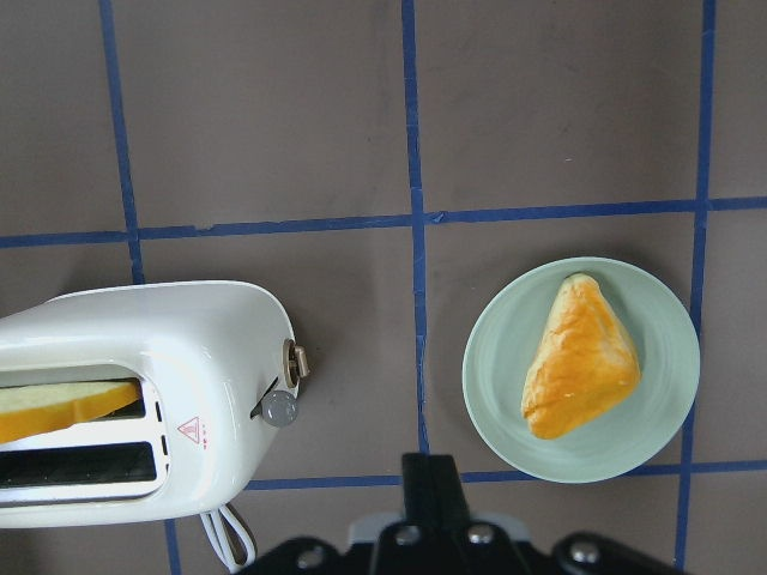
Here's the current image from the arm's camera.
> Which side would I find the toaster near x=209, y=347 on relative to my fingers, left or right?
Pretty sure it's left.
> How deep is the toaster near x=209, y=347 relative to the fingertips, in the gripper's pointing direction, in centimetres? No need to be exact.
18 centimetres from the fingertips.
